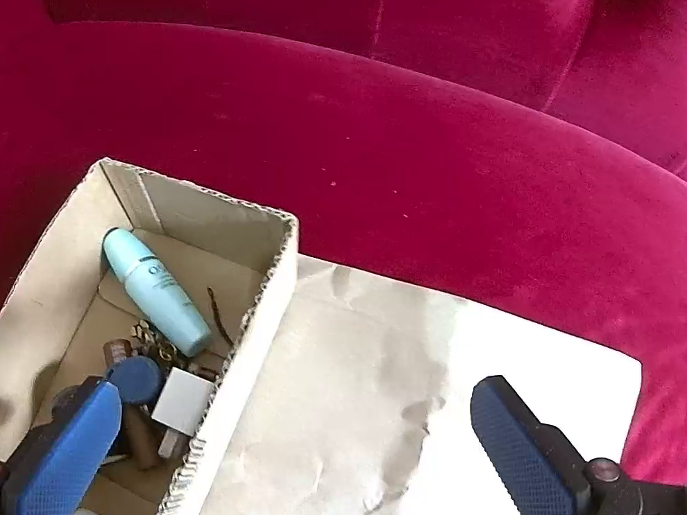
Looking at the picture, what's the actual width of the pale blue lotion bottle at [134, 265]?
Approximately 25 millimetres
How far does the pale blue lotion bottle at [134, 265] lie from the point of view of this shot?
Approximately 228 millimetres
